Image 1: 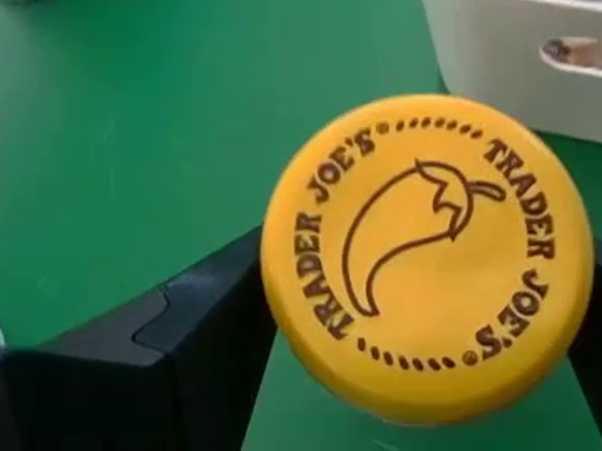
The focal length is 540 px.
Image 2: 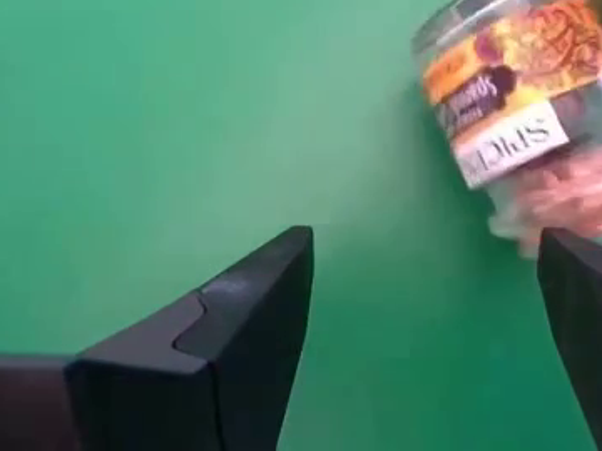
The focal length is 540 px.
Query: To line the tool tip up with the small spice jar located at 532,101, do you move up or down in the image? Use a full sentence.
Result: In my own camera frame, to point at the small spice jar located at 532,101 I have to go up.
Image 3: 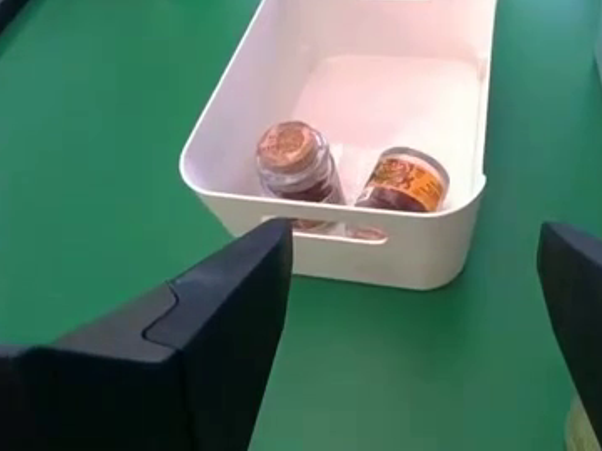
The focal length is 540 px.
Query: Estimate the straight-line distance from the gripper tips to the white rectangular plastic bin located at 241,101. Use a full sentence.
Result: The distance separating the white rectangular plastic bin located at 241,101 from the fingertips is 20.5 cm.
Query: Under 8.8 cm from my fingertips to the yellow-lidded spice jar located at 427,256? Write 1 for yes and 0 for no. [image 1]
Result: 1
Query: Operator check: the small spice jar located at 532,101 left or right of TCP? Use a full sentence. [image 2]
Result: Aligning the TCP with the small spice jar located at 532,101 requires a shift to the right.
